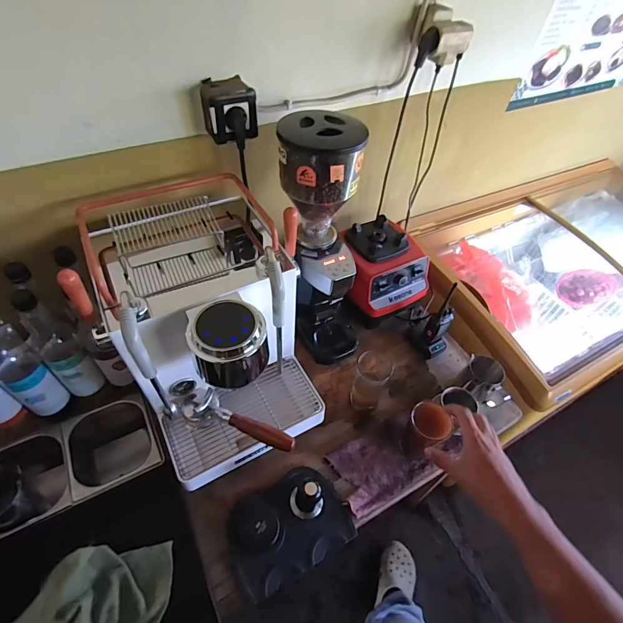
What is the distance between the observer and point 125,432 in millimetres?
785

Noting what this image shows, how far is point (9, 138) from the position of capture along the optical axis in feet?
1.695

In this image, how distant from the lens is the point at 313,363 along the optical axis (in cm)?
86.8

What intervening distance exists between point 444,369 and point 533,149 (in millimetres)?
1018

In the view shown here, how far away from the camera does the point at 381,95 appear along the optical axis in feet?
2.514

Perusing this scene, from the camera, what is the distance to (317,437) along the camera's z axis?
73.9cm

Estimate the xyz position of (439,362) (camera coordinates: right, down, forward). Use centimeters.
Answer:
(29.7, 11.8, 86.3)

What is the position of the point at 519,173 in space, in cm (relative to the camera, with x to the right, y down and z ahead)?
(77.2, -51.2, 137.8)

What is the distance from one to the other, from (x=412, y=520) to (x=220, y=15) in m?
1.494

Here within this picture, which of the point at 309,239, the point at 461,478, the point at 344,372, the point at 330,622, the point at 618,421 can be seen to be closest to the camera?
the point at 461,478

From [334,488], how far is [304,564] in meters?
0.128

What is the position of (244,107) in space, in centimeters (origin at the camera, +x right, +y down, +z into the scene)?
(-10.8, -32.7, 59.5)

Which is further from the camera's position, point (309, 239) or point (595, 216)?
point (595, 216)

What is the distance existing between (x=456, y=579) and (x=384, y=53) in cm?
151.9

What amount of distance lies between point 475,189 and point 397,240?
1.915 ft

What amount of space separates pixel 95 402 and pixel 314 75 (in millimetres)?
772

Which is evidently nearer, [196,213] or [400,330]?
[196,213]

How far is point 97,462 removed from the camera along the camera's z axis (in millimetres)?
756

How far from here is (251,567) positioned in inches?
23.86

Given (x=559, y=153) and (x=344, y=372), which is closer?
(x=344, y=372)

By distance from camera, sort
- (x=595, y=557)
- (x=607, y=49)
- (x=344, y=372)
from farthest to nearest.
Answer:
(x=595, y=557), (x=607, y=49), (x=344, y=372)

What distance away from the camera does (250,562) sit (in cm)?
61.1

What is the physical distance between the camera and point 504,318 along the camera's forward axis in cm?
103.0
